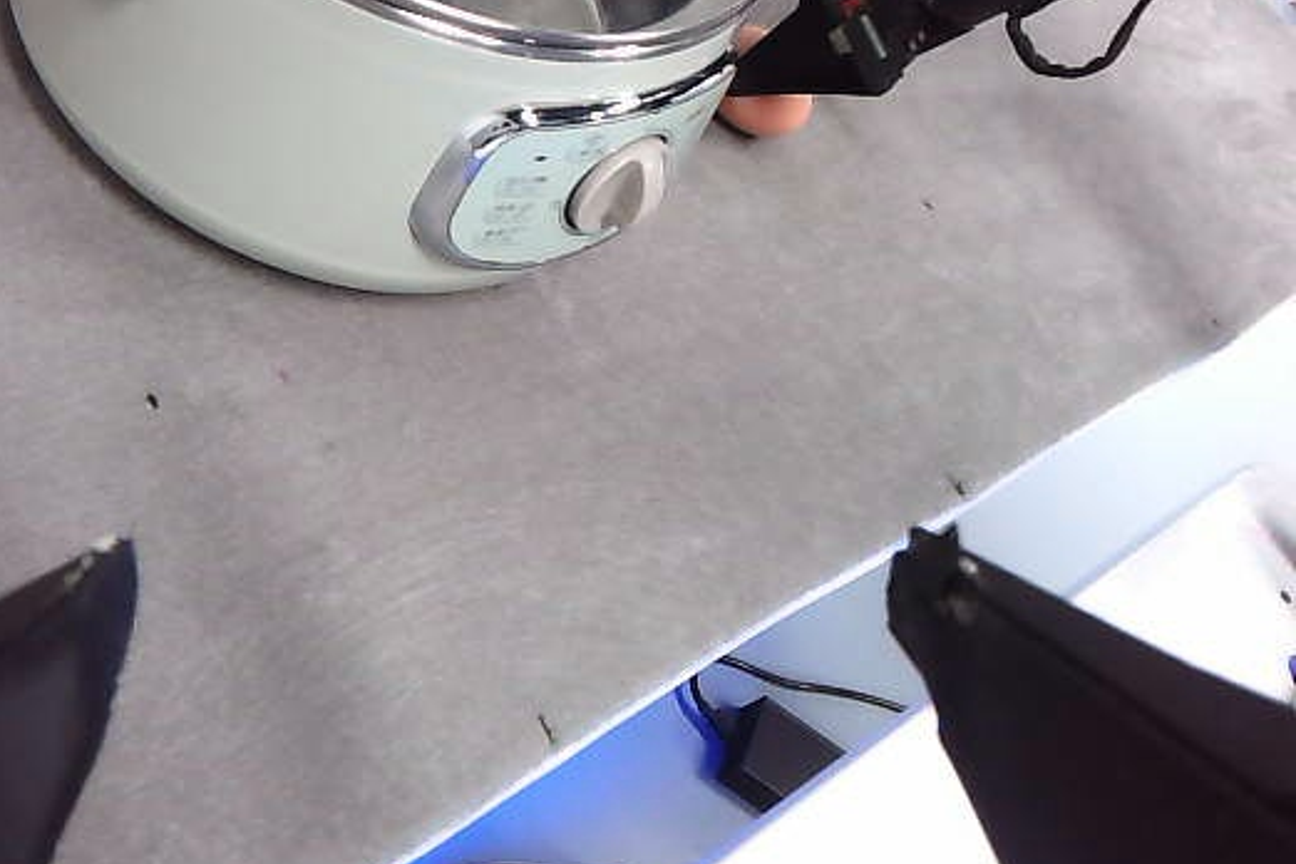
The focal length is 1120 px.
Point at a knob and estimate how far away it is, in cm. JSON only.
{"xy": [619, 192], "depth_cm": 35.0}
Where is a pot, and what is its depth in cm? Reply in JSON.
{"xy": [388, 8], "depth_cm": 28.4}
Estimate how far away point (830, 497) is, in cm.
44.2
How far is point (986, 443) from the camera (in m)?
0.492
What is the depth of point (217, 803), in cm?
30.3
